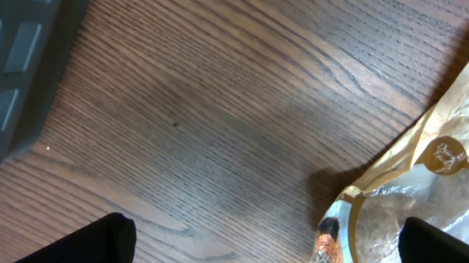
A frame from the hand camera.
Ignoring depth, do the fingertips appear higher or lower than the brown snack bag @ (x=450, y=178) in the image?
In the image, the fingertips appear lower than the brown snack bag @ (x=450, y=178).
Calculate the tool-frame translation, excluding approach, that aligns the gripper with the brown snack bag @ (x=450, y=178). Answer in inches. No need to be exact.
The gripper should go 4 inches right and 1 inch down.
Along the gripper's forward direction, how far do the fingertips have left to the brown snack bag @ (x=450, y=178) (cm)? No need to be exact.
That'd be 6 centimeters.
